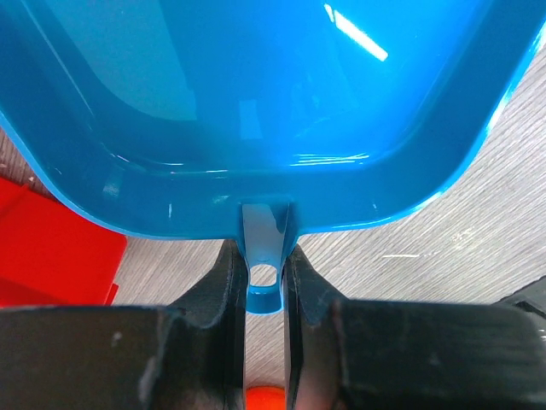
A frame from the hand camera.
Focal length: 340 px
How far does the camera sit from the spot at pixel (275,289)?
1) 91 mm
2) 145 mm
2
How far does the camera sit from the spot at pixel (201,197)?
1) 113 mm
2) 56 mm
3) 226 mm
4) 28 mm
1
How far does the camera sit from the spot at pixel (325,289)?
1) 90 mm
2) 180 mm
1
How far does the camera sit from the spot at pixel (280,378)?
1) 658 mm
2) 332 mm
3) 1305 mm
2
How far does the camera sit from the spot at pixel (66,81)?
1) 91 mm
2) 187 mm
1
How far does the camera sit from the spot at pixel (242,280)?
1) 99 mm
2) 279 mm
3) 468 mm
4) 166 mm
1
